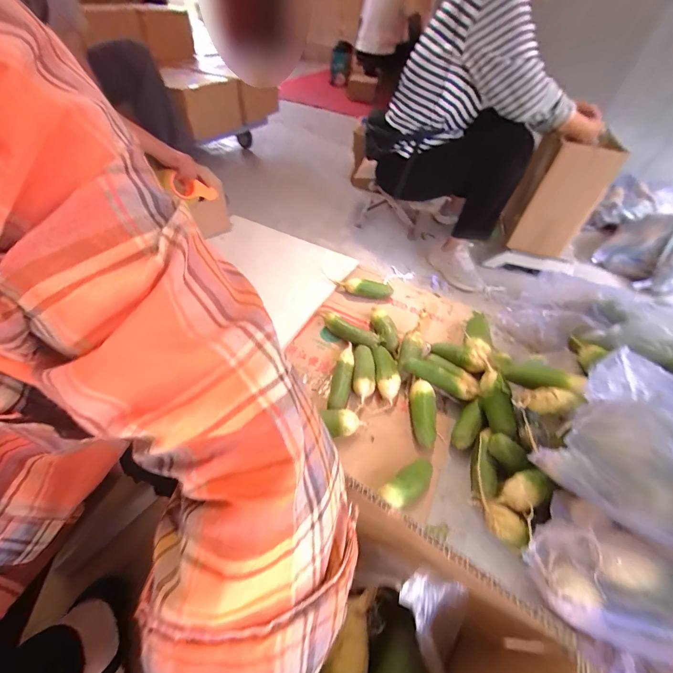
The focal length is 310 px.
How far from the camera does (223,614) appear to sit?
0.123m

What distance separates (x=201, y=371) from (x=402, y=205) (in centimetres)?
141.9

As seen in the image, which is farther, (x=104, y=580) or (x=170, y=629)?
(x=104, y=580)

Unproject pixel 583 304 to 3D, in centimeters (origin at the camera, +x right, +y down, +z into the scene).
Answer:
(83.8, -10.7, 104.0)

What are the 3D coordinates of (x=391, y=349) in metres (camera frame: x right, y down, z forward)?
(0.160, 0.037, 0.890)

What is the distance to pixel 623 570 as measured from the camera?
1.385ft

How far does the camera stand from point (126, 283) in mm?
116

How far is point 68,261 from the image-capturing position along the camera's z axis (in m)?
0.108

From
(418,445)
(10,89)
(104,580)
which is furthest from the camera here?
(418,445)

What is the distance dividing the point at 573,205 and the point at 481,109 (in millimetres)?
511

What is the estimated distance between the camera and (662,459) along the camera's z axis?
0.400 meters

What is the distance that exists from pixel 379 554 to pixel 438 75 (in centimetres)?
125.9

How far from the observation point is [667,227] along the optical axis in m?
1.276

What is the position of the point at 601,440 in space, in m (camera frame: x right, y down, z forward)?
(0.396, 0.155, 0.459)

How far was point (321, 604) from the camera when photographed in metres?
0.142

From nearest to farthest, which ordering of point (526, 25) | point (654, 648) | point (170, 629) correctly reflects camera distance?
point (170, 629)
point (654, 648)
point (526, 25)

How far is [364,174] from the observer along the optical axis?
1.256 m

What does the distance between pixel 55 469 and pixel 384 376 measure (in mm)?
648

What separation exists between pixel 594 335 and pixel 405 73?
1.008 metres

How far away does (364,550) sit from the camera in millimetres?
267

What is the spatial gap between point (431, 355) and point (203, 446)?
0.786 meters

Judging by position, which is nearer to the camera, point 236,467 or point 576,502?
point 236,467

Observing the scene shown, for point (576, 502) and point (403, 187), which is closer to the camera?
point (576, 502)
